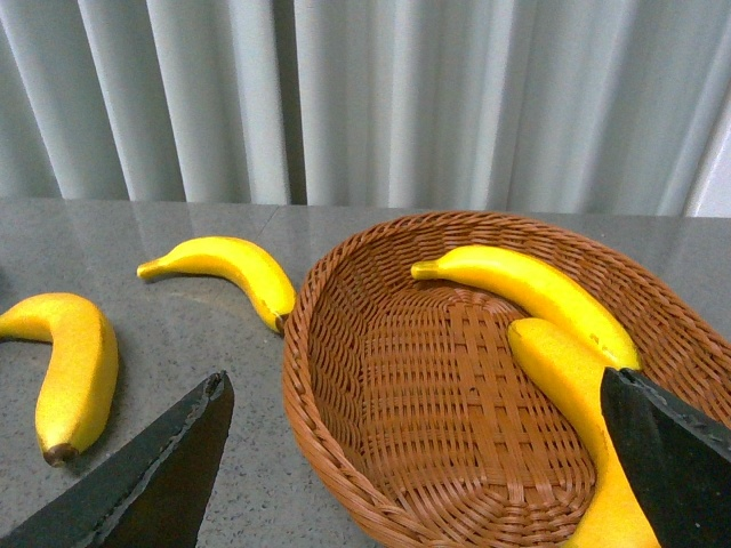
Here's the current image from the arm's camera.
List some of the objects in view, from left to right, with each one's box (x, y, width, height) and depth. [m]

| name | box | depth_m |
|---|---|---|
| yellow banana | [0, 293, 119, 174] | 0.265 |
| yellow banana | [137, 236, 159, 97] | 0.370 |
| brown wicker basket | [283, 212, 448, 336] | 0.299 |
| yellow banana | [411, 245, 230, 125] | 0.357 |

